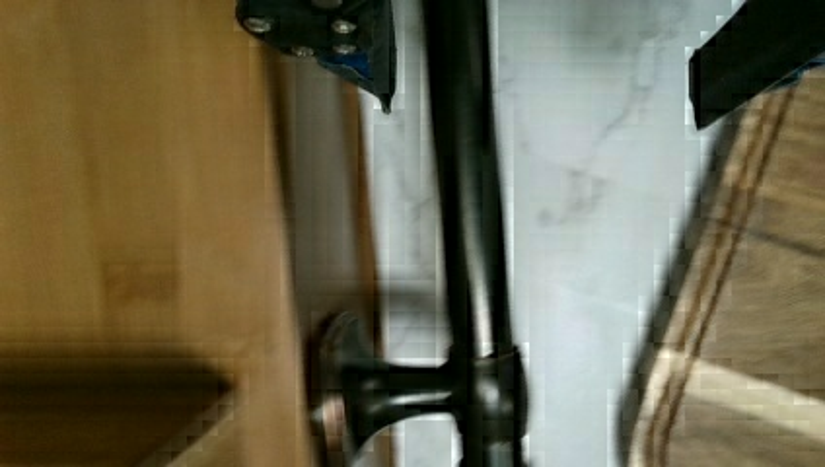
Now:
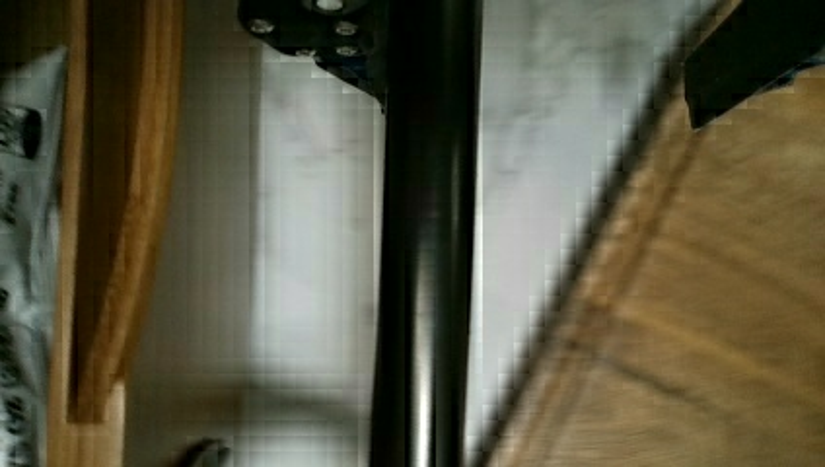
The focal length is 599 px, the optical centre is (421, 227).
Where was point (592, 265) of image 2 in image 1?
[733, 158]
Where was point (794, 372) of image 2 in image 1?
out of view
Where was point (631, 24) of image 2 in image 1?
out of view
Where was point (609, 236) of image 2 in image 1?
[745, 131]
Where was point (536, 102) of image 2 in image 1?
[666, 30]
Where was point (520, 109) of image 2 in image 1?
[653, 39]
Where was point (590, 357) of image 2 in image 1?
[739, 231]
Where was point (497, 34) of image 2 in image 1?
out of view
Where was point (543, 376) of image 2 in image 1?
[702, 249]
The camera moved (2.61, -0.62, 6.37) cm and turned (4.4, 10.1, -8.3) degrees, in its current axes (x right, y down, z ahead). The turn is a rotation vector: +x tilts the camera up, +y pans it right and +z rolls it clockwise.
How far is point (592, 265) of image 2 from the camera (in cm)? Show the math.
Match in image 1: (733, 158)
Lens distortion: small
Without the rotation = (733, 158) rotated by (-4.4, -10.1, 8.3) degrees = (611, 242)
Disparity in y = 242 - 265 = -23 px
Pixels from centre = 242 - 227 = 15 px
Depth = (focal length * move down - pixels from centre * move ahead) / disparity = (599 * (-0.62) - 15 * 6.37) / (-23) = (-371.38 - 95.55) / (-23) = -466.93 / (-23) = 20.3 cm
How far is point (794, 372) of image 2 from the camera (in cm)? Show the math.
Match in image 1: out of view, so can't triangulate
Depth ~ 20.8 cm
